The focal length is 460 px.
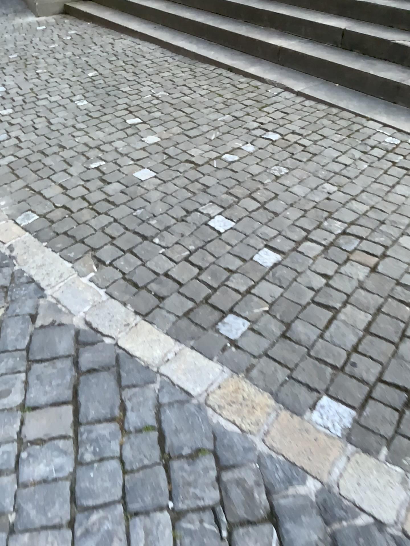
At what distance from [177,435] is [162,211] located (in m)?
1.23

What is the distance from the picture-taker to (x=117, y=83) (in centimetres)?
393

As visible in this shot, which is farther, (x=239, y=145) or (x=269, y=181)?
(x=239, y=145)

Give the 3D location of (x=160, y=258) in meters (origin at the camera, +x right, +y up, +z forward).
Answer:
(-0.20, 0.04, 2.03)

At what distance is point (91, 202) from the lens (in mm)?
2420

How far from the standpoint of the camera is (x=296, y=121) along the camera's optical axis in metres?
3.10

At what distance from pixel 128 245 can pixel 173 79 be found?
7.85 feet

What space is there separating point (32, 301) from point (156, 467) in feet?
2.97

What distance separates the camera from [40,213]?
2393 mm

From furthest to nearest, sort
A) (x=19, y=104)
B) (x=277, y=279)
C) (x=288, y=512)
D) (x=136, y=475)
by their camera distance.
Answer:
1. (x=19, y=104)
2. (x=277, y=279)
3. (x=136, y=475)
4. (x=288, y=512)

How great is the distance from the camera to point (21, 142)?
3092 mm

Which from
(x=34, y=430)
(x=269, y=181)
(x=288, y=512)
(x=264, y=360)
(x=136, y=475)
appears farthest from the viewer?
(x=269, y=181)

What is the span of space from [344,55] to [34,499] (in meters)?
3.65

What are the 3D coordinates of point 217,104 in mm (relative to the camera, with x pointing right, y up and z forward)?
(103, 1218, 3418)

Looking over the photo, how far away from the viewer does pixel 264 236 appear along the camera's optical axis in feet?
6.95

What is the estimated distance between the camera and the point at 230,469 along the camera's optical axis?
1300mm

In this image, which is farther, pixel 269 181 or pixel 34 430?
pixel 269 181

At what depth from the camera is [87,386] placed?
1.53 metres

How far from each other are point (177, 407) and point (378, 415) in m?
0.63

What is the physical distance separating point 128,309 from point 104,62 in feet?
11.4

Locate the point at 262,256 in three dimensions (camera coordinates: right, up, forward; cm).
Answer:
(26, 5, 201)

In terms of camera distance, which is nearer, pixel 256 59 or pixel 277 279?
pixel 277 279

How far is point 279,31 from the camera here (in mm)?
4109
